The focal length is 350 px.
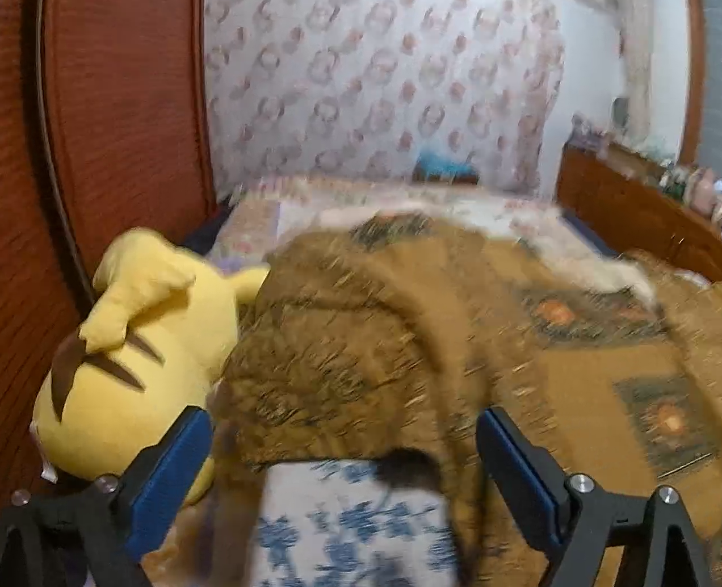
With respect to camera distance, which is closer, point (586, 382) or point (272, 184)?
point (586, 382)

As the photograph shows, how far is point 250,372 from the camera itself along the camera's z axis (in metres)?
0.195

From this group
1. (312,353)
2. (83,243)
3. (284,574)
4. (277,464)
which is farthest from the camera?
(83,243)

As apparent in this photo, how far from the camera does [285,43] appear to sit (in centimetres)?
155.0

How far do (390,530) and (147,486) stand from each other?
11.7 centimetres

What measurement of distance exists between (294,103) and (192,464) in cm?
205.6

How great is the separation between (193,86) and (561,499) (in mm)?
1217

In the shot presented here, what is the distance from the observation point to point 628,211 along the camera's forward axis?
1.413 metres

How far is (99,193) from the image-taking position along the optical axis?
51.4 centimetres

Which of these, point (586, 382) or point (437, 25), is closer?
point (586, 382)

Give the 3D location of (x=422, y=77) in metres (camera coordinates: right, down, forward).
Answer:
(0.369, -1.256, 1.723)

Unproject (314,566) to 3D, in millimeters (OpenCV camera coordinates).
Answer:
(-19, 119, 117)

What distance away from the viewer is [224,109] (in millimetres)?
1730

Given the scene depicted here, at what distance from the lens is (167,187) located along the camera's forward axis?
31.80 inches

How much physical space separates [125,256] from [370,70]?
182.9 cm

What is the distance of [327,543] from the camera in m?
0.127

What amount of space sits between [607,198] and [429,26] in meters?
1.400

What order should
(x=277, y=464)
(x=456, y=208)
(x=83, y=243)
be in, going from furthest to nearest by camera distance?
(x=456, y=208) → (x=83, y=243) → (x=277, y=464)

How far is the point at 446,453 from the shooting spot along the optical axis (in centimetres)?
15.3

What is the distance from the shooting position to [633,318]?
27.1 cm

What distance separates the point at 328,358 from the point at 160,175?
0.829 metres

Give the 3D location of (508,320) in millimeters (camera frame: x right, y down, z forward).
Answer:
(115, 20, 253)

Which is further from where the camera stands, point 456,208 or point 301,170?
point 301,170
